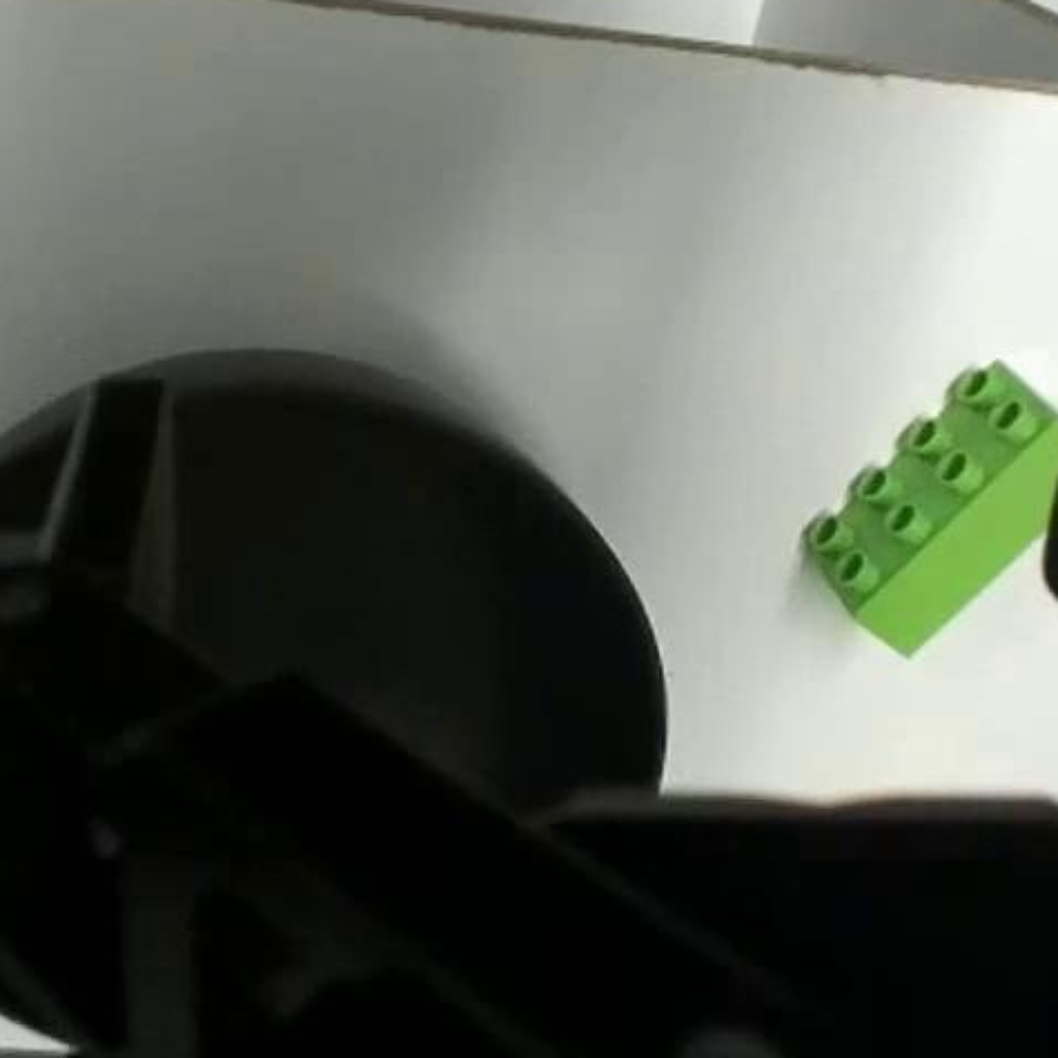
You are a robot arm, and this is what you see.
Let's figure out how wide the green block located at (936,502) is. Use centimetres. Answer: About 4.1 cm, judging by the image.
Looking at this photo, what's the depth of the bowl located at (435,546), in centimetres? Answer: It's 35.1 cm away.
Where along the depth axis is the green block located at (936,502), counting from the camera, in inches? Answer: The camera is 16.5 in from the green block located at (936,502).
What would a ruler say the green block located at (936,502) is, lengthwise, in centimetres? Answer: Approximately 7.2 cm.
